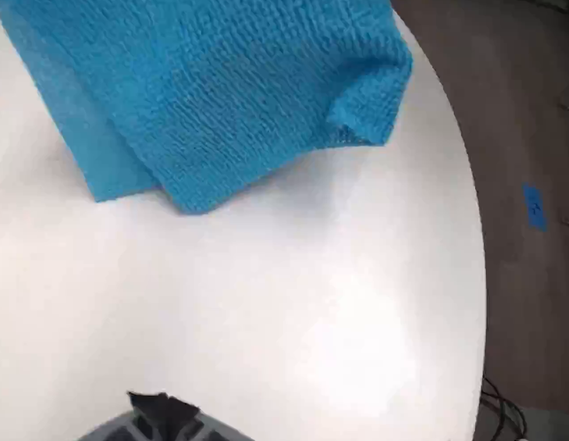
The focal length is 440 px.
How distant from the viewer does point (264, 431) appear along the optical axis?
13.0cm

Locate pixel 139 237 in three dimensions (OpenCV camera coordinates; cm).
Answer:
(-5.7, 0.5, 17.0)

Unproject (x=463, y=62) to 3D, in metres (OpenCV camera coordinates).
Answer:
(0.618, -0.543, 1.609)

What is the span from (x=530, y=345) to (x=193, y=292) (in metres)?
1.030

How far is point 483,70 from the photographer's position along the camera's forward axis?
62.65 inches

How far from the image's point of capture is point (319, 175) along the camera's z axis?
0.645 feet

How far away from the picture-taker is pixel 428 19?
1762mm

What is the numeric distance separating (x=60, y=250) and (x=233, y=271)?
72 millimetres

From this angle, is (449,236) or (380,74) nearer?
(380,74)

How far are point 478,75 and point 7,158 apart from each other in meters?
1.647

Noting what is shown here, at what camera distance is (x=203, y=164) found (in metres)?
0.164

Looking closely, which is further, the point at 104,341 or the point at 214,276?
the point at 214,276

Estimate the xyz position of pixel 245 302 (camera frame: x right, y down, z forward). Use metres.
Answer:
(-0.012, 0.029, 0.157)

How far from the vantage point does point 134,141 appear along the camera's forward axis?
155mm

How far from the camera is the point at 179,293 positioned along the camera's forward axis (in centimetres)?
15.6

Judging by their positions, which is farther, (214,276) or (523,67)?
(523,67)

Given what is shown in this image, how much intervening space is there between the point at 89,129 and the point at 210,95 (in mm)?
48

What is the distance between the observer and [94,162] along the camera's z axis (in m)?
0.165

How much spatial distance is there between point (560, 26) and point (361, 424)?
227.4 centimetres

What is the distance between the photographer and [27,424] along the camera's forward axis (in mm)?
120

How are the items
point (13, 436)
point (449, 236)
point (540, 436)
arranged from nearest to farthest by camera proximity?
point (13, 436)
point (449, 236)
point (540, 436)

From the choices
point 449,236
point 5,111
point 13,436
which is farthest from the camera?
point 5,111

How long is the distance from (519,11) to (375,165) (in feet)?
7.008
